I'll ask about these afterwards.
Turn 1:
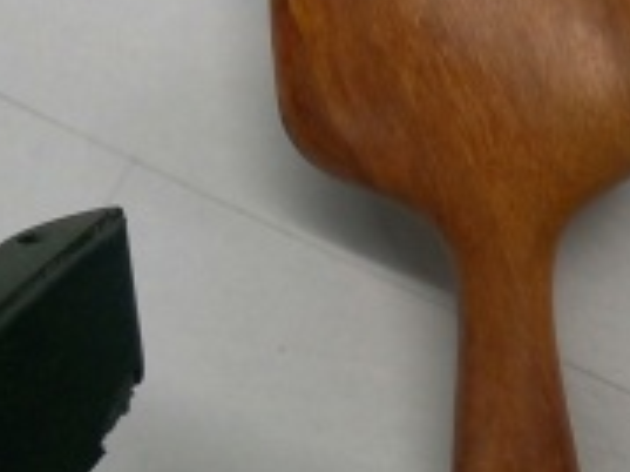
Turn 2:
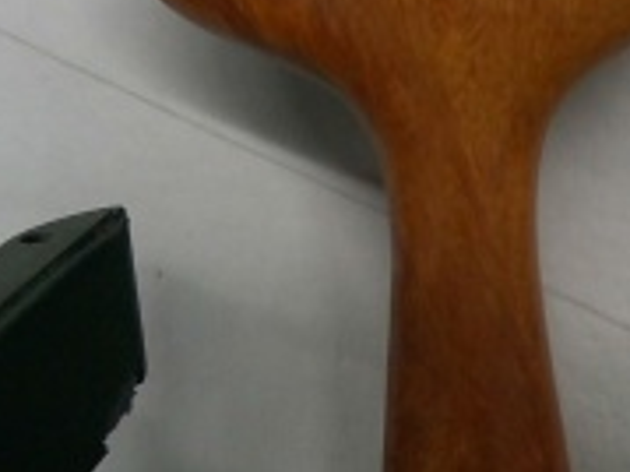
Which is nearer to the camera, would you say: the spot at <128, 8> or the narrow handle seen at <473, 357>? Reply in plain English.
That's the narrow handle seen at <473, 357>.
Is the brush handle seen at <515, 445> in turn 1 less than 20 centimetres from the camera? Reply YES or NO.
YES.
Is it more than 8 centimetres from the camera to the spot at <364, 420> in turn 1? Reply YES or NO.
YES.
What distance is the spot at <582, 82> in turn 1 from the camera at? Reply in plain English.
12.7 centimetres, roughly.
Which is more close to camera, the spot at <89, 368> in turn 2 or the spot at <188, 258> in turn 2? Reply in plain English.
It's the spot at <89, 368> in turn 2.
